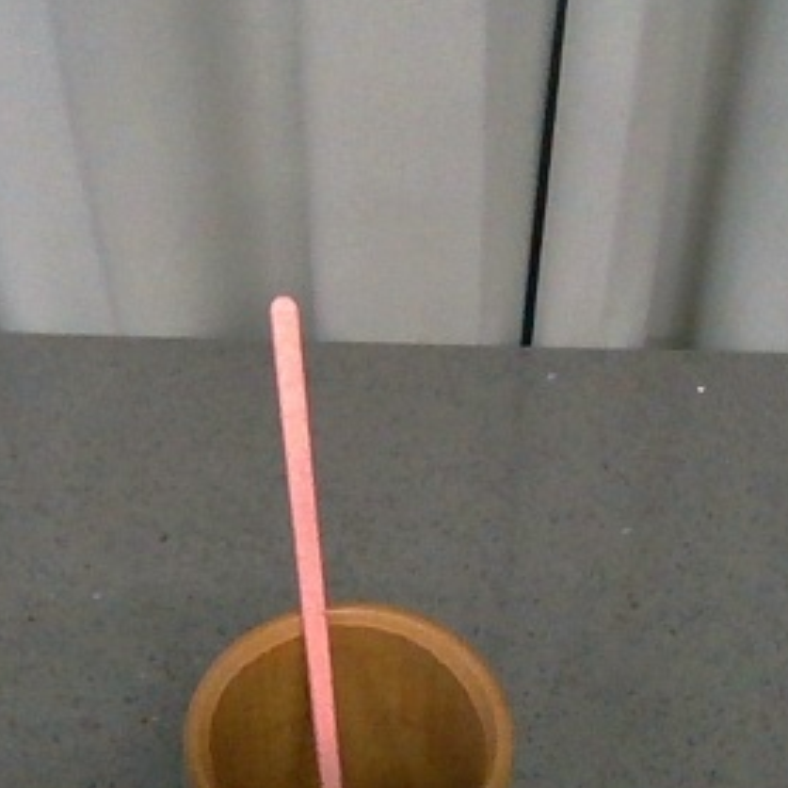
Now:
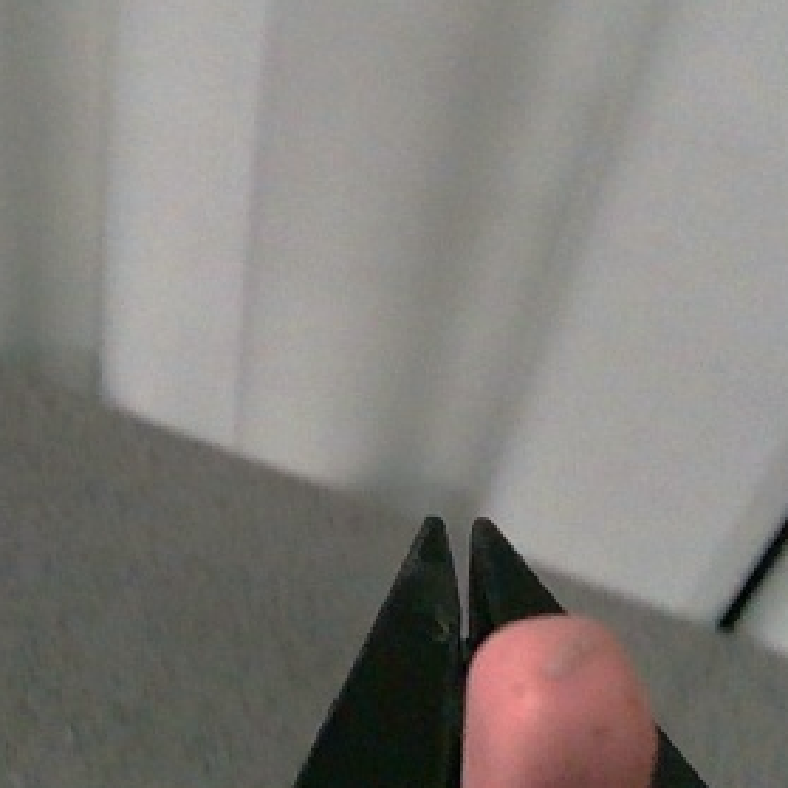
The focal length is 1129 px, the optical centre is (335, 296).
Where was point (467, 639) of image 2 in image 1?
on the gripper
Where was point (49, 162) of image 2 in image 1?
out of view
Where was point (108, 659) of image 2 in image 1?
[54, 465]
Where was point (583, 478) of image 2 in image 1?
[372, 254]
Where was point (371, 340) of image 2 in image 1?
[189, 198]
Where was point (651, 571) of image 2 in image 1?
[445, 314]
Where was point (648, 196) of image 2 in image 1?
[331, 11]
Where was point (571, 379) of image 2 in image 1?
[335, 175]
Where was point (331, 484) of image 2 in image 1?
[198, 336]
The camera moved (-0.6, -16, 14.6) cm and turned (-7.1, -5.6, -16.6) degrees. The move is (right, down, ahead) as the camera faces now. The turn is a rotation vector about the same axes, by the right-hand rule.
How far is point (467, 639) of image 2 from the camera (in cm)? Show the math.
Match in image 1: it moves with the camera, so can't triangulate
Estimated depth ≈ 8.2 cm
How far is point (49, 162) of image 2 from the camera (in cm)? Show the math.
Match in image 1: out of view, so can't triangulate
Estimated depth ≈ 51.1 cm
